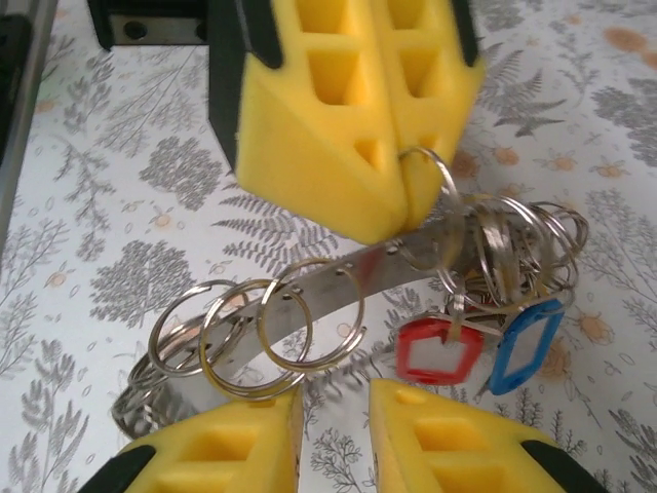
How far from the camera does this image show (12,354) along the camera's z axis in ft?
0.735

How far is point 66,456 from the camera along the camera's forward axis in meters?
0.199

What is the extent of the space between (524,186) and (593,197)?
5.0 centimetres

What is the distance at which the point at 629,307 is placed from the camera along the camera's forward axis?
9.70 inches

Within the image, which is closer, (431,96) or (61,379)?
(431,96)

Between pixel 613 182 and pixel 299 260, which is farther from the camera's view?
pixel 613 182

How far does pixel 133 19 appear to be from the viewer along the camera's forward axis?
0.363ft

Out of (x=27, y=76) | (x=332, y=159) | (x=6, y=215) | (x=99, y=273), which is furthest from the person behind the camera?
(x=27, y=76)

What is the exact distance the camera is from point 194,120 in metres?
0.323

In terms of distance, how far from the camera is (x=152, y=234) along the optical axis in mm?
266

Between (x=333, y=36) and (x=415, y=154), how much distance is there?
2.6 cm

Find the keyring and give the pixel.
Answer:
[339,272]

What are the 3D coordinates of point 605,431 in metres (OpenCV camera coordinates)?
(0.145, 0.098, 0.210)

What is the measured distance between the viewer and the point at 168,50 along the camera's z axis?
369mm

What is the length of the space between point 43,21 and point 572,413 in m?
0.547

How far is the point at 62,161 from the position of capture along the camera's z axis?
0.298 metres

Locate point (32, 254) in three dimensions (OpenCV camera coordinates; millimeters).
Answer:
(-194, 5, 257)

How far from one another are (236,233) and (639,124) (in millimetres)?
339
